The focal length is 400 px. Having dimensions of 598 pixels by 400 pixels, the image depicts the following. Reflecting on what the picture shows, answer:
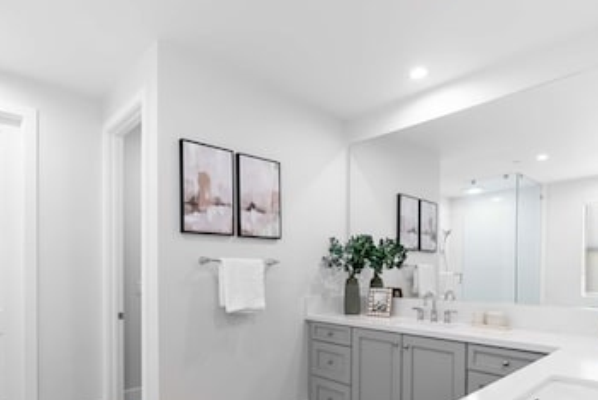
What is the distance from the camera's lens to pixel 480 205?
2868 millimetres

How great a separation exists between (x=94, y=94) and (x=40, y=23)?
0.86 metres

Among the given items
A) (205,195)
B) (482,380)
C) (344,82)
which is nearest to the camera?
(482,380)

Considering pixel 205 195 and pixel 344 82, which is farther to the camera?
pixel 344 82

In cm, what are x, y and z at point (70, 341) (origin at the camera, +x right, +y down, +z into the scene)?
(-170, 105, 266)

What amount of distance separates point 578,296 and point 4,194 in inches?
144

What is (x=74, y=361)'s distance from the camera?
265 centimetres

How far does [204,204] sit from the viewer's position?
2466 mm

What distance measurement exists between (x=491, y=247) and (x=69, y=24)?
2878 millimetres

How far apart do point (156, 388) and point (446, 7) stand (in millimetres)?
2552

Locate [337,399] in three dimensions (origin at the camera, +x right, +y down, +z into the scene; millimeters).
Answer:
(269, 1451, 2692)

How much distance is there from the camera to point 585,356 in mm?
1689

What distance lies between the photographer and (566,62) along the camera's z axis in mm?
2486

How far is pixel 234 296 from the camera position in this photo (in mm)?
2415

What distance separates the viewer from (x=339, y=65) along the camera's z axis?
2794 millimetres

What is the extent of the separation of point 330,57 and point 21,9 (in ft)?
5.65

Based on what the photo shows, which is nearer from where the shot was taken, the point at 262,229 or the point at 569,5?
the point at 569,5

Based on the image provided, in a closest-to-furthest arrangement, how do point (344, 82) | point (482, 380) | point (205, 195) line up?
1. point (482, 380)
2. point (205, 195)
3. point (344, 82)

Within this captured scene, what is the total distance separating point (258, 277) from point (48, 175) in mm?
1703

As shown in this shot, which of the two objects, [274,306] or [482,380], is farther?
[274,306]

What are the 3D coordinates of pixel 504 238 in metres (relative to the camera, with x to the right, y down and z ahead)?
(1.31, 0.28, 2.69)

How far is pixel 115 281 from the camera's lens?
2.87 meters

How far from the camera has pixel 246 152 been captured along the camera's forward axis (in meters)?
2.79
